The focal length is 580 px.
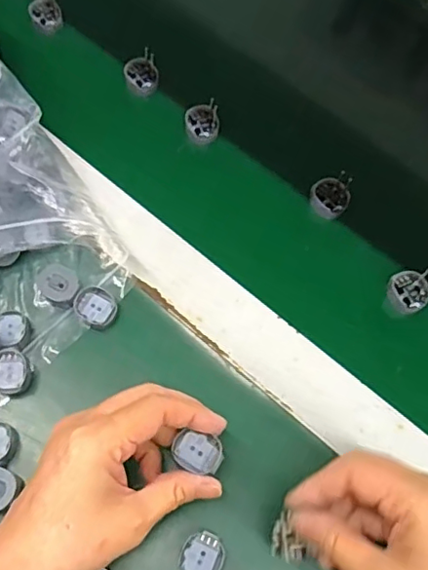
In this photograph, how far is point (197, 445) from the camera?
1.066 feet

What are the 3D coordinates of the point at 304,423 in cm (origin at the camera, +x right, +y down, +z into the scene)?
(5.9, 9.0, 37.1)

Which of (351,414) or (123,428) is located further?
(351,414)

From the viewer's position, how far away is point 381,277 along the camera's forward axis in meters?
0.431

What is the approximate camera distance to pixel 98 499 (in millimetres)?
273

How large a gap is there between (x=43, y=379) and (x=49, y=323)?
1.53 inches

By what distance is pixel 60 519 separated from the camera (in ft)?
0.865

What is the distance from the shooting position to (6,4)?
0.519m

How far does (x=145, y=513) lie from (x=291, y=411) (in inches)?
4.92

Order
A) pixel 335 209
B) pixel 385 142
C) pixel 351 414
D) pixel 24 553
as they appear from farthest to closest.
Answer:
pixel 385 142 > pixel 335 209 > pixel 351 414 > pixel 24 553

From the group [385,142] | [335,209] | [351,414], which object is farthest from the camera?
[385,142]

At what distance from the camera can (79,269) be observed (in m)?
0.406

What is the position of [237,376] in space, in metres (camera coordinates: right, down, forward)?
(0.016, 0.061, 0.382)

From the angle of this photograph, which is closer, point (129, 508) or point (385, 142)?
point (129, 508)

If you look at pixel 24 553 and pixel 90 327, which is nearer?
pixel 24 553

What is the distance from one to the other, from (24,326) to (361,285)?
24.2cm

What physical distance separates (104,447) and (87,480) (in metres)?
0.018

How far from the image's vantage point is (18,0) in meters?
0.527

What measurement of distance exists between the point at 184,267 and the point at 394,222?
40.7 centimetres

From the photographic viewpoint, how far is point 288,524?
31.5 cm

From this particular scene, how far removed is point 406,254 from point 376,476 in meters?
0.498

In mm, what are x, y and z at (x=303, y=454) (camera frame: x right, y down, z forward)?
(58, 110, 369)

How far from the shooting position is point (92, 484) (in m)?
0.271
